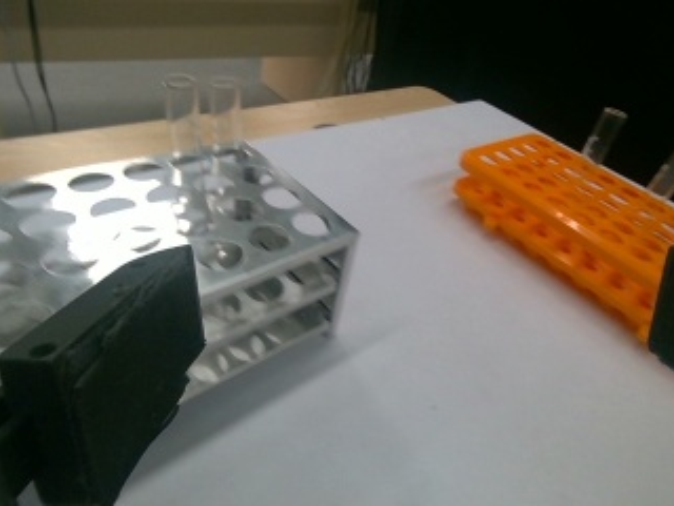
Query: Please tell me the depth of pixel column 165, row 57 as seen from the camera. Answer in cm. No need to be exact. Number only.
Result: 150
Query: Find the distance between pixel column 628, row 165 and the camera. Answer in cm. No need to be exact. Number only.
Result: 99
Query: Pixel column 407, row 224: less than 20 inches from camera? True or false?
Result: True.
